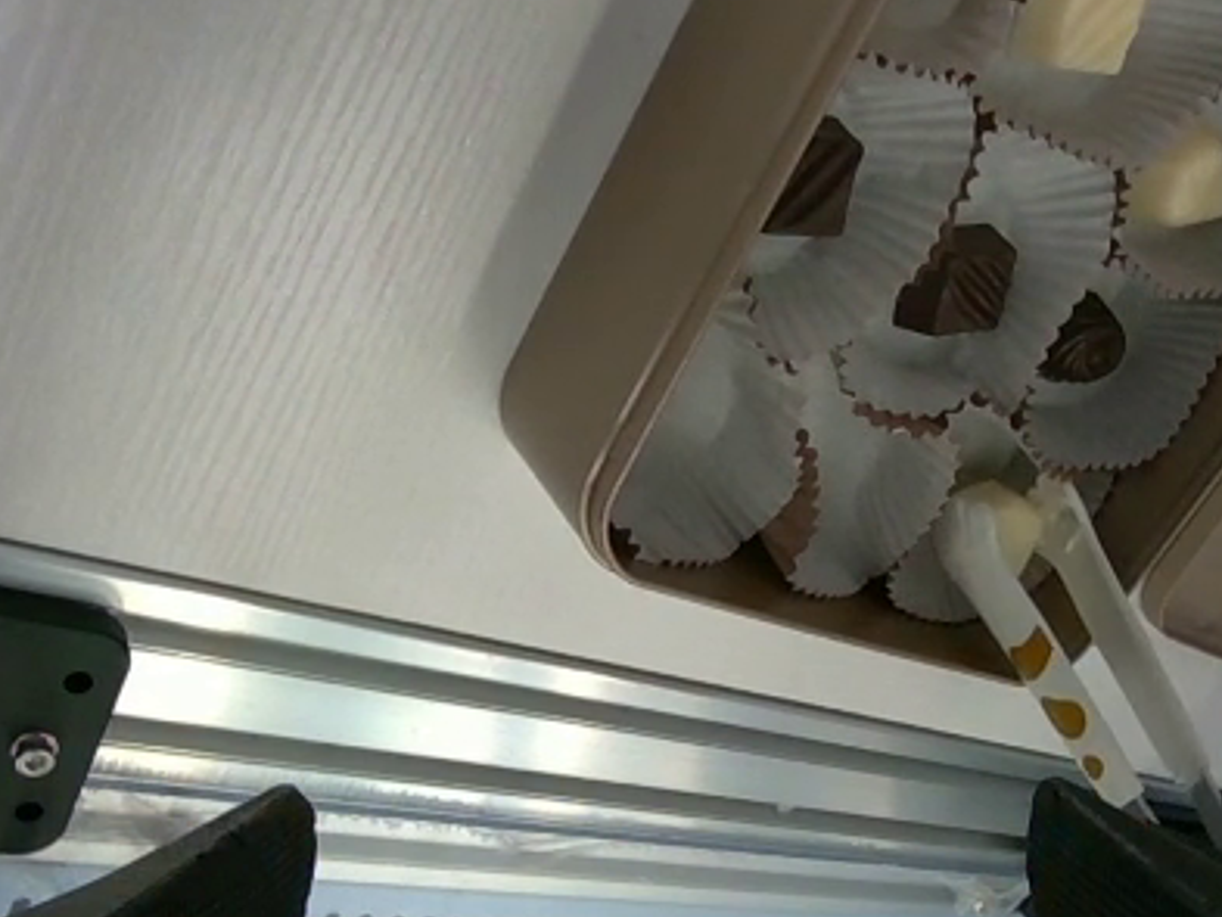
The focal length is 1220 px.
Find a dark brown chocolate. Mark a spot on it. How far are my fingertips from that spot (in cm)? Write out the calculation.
Where the fingertips would meet: at (656, 780), depth ≈ 14.9 cm
Dark brown chocolate: at (953, 296), depth ≈ 31.7 cm
Forward = object depth - fingertip depth = 31.7 - 14.9 = 16.8 cm
Right of the fingertips ≈ 7.5 cm
Down from the fingertips ≈ -10.5 cm
Total distance = sqrt(forward^2 + right^2 + down^2) = sqrt(16.8^2 + 7.5^2 + (-10.5)^2) = 21.2 cm
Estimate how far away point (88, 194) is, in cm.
23.2
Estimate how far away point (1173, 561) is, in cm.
45.4
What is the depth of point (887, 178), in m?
0.287
